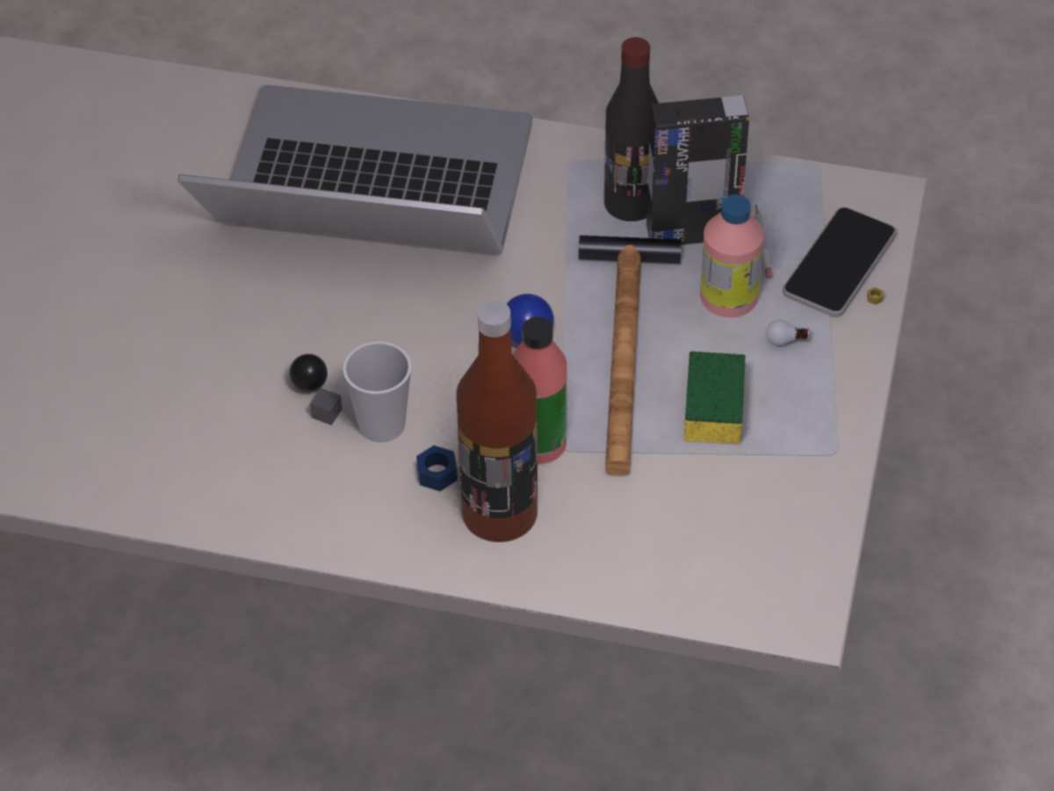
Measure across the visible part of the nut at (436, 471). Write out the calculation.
Real size ≈ 4.8 cm
Endpoints: (434, 445), (439, 491)
Apparent size = √((439 - 434)² + (491 - 445)²) = 46 px
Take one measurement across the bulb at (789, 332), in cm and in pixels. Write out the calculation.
Real size ≈ 4.5 cm
Endpoints: (766, 332), (808, 332)
Apparent size = 808 - 766 = 42 px
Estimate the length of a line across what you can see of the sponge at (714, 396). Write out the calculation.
Real size ≈ 5.7 cm
Endpoints: (687, 395), (743, 399)
Apparent size = √((743 - 687)² + (399 - 395)²) = 56 px
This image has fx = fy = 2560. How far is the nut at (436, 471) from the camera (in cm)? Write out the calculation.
Distance = focal length · real size / apparent size = 2560 · 4.8 / 46 = 267.1 cm
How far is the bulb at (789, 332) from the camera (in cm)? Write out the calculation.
Distance = focal length · real size / apparent size = 2560 · 4.5 / 42 = 274.3 cm
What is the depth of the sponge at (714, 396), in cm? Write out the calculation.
Distance = focal length · real size / apparent size = 2560 · 5.7 / 56 = 260.6 cm
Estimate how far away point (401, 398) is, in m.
2.564
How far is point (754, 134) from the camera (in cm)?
378.1
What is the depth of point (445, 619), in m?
3.235
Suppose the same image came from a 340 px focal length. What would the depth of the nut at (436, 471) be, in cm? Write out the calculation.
Distance = focal length · real size / apparent size = 340 · 4.8 / 46 = 35.5 cm
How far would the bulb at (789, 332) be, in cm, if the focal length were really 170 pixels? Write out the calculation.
Distance = focal length · real size / apparent size = 170 · 4.5 / 42 = 18.2 cm
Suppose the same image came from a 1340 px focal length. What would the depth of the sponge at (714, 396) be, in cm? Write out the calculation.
Distance = focal length · real size / apparent size = 1340 · 5.7 / 56 = 136.4 cm
